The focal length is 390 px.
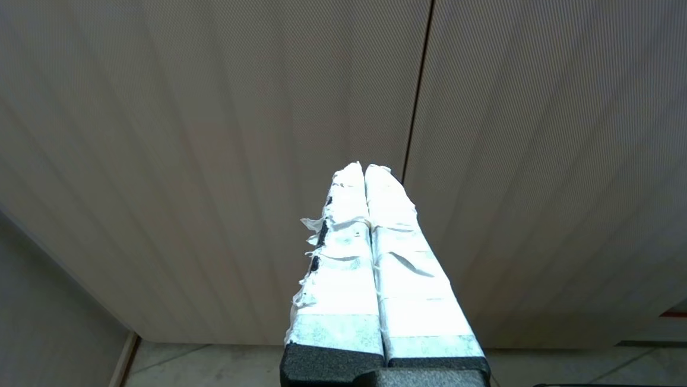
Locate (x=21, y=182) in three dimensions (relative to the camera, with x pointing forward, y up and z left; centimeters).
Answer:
(40.0, 1.2, 34.6)

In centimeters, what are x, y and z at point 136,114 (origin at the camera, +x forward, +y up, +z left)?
(33.0, 6.9, 18.0)

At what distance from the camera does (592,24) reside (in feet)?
0.86

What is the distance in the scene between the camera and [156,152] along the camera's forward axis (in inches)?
14.37

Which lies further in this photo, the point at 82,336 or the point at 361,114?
the point at 82,336

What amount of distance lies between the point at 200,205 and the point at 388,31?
27.6 cm

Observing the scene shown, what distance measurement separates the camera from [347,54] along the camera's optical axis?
0.931 ft

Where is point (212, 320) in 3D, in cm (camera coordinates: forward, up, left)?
(66.2, -22.2, 22.9)

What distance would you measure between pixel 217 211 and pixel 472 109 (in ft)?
0.94

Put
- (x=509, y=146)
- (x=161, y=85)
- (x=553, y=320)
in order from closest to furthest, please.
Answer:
1. (x=161, y=85)
2. (x=509, y=146)
3. (x=553, y=320)

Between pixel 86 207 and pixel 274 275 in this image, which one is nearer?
pixel 86 207

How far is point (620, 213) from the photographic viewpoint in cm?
41.6

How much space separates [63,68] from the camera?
0.30 metres

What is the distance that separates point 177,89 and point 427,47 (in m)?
0.20

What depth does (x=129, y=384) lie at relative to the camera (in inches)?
27.42

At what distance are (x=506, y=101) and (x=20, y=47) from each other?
0.38m

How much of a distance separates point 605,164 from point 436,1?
0.763 ft

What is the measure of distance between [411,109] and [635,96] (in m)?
0.17

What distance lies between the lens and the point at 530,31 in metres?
0.27

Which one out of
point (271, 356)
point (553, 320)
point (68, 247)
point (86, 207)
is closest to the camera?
point (86, 207)

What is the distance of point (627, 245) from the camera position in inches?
18.27

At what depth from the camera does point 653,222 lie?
0.43m

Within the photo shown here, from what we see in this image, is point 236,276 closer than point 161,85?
No
